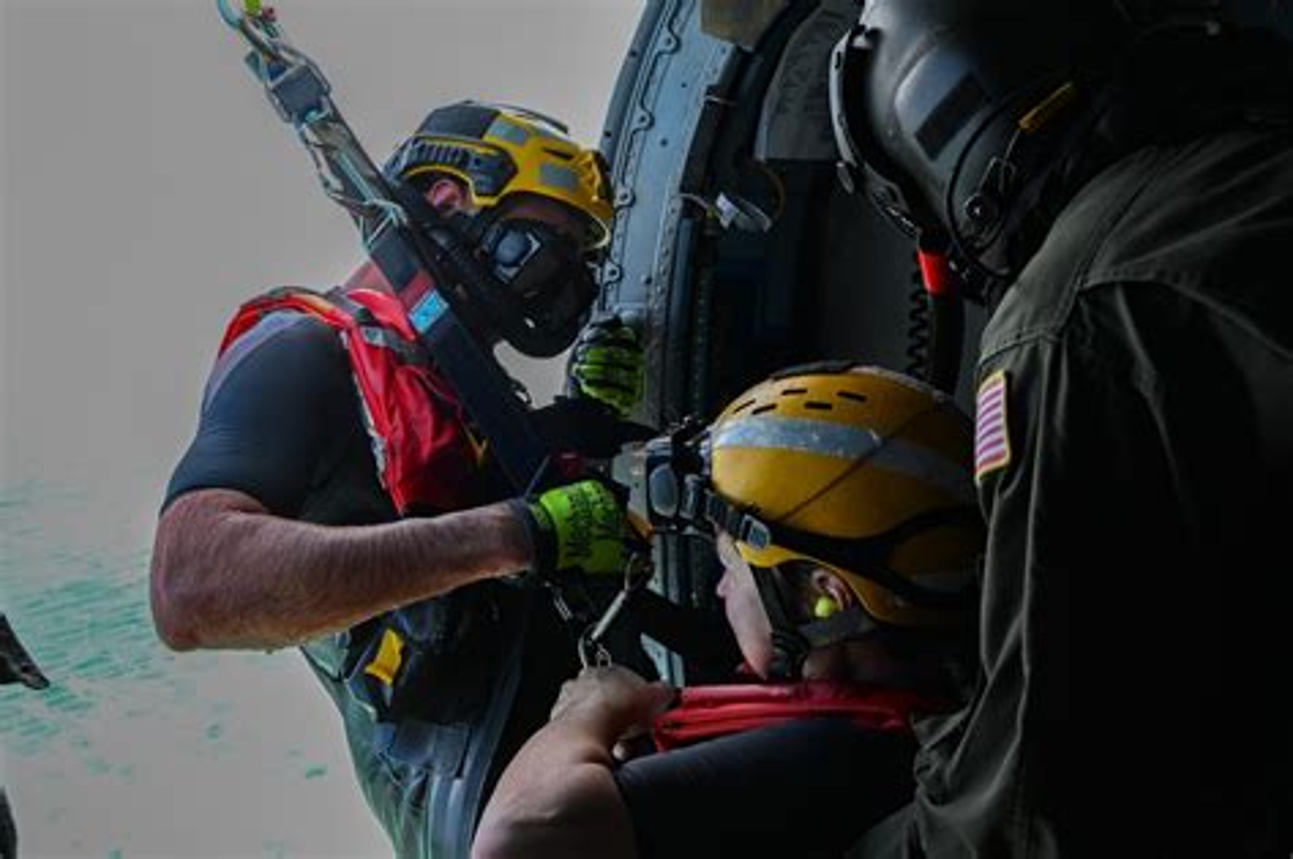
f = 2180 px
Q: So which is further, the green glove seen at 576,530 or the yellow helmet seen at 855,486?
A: The green glove
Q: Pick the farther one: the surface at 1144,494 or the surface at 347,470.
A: The surface at 347,470
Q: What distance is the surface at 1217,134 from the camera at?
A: Around 5.0 feet
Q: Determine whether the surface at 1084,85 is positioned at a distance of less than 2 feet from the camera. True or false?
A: False
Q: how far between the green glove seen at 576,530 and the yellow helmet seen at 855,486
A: Around 1.5 feet
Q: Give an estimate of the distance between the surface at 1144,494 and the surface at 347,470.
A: Around 3.3 feet
